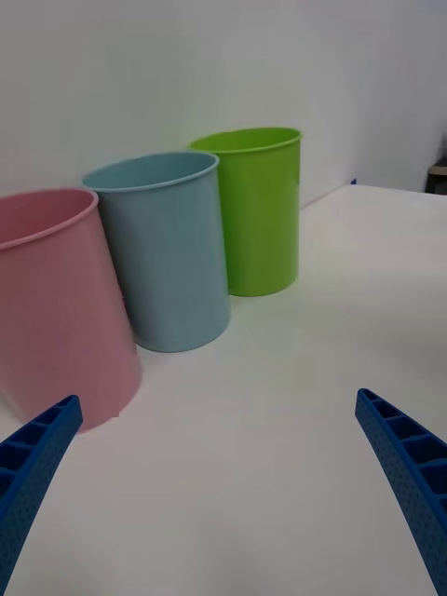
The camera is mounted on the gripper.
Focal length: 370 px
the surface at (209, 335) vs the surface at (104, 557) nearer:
surface at (104, 557)
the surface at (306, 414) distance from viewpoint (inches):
15.1
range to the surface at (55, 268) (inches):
12.1
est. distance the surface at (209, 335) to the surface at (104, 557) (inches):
10.6
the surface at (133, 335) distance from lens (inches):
20.1
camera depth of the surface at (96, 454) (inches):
14.7
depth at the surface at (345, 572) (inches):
10.3
